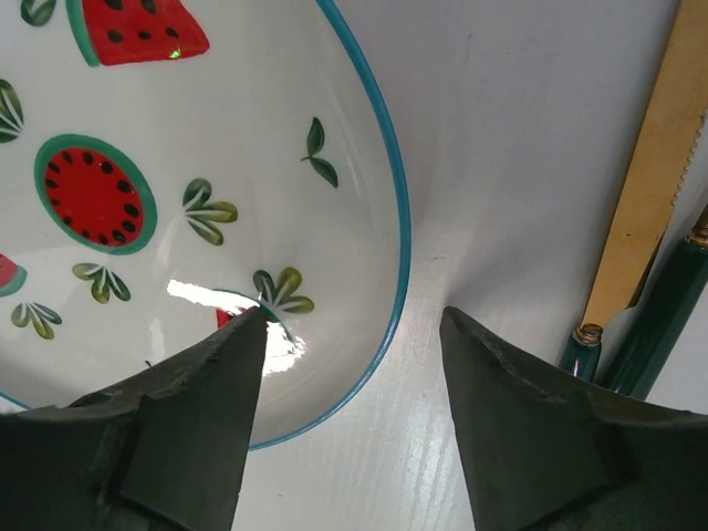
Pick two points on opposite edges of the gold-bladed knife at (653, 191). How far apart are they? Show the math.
Physical size ≈ 1.5 cm
Endpoints: (624, 182), (675, 199)
Size in pixels = √((675 − 624)² + (199 − 182)²) = 54 px
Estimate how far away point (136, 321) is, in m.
0.168
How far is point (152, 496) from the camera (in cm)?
6.6
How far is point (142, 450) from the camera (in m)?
0.062
